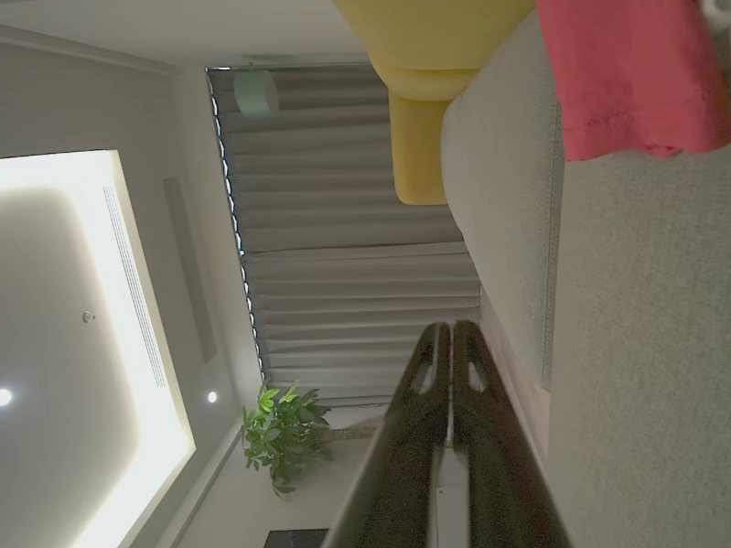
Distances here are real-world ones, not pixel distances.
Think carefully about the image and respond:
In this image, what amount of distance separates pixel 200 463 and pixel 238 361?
3.079ft

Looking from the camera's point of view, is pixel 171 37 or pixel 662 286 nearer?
pixel 662 286

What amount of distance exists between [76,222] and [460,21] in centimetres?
287.8

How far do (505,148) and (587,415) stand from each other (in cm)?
47.9

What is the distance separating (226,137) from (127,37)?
1.30m

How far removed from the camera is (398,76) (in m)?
1.61

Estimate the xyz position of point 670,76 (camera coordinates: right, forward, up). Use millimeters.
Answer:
(97, 133, 65)

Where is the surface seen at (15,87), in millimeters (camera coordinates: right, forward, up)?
(-1620, 2393, 868)

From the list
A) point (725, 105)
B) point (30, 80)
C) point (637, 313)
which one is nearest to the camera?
point (725, 105)

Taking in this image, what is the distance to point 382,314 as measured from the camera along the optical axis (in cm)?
409.5

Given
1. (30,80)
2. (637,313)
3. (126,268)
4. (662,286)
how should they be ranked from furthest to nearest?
(126,268), (30,80), (637,313), (662,286)

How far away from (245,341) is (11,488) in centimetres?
207.6

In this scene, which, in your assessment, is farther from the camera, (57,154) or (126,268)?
(126,268)

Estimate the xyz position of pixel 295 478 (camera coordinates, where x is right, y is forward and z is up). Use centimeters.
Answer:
(-54.7, 358.6, -160.2)

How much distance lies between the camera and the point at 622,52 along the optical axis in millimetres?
171

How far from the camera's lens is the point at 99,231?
10.371 ft

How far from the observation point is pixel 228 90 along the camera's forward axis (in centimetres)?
373.6

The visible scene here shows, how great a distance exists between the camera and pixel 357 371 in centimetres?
431.6

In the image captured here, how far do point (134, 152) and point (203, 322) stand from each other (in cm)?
146.0

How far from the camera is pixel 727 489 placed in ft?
0.46

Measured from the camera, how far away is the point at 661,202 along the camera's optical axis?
0.19 meters

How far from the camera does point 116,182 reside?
313.3 centimetres

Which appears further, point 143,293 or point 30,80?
point 143,293
